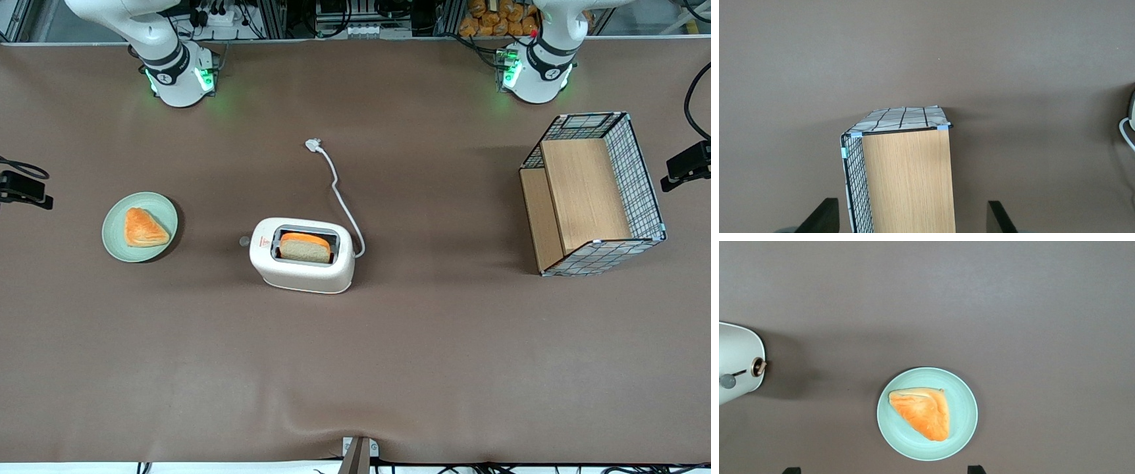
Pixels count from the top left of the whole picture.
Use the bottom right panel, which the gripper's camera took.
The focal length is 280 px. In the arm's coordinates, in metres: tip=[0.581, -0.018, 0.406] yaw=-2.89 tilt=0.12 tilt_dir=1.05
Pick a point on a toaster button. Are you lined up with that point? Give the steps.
Toaster button: at (727, 382)
Where the gripper would land: (918, 350)
Gap right in the image ≈ -0.297 m
Gap up in the image ≈ -0.027 m
Image right, in the arm's axes = (cos(yaw), sin(yaw)) = (cos(-2.89), sin(-2.89)) = (-0.969, -0.249)
Image up, in the arm's axes = (-sin(yaw), cos(yaw)) = (0.249, -0.969)
Move = gap right · image right + gap up · image up = -0.297 · (-0.969, -0.249) + (-0.027) · (0.249, -0.969) = (0.281, 0.100) m
Target = tip + move = (0.581, -0.018) + (0.281, 0.100) = (0.862, 0.082) m
Length of the move = √(0.281² + 0.100²) = 0.298 m
Lined up (within 0.02 m)? 0.298 ≥ 0.02, so no
